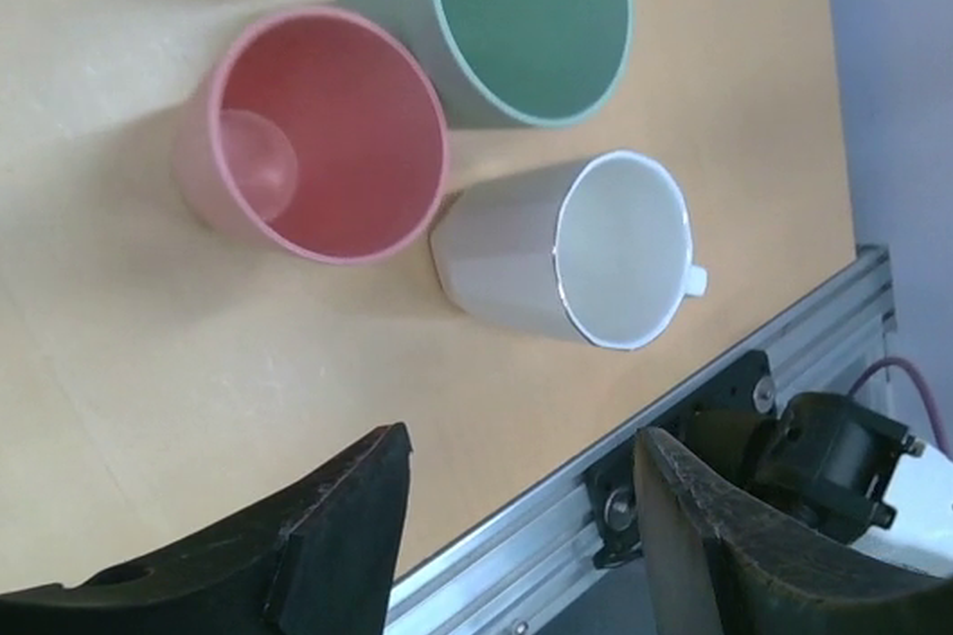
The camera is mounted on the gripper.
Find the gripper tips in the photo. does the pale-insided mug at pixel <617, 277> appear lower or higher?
higher

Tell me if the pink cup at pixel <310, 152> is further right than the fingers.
no

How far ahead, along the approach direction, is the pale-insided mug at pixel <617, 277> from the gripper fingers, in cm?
15.5

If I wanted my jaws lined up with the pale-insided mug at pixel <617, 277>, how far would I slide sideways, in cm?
3.9 right

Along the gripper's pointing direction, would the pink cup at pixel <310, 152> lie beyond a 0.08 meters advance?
yes

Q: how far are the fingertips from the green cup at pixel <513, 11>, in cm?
20.3

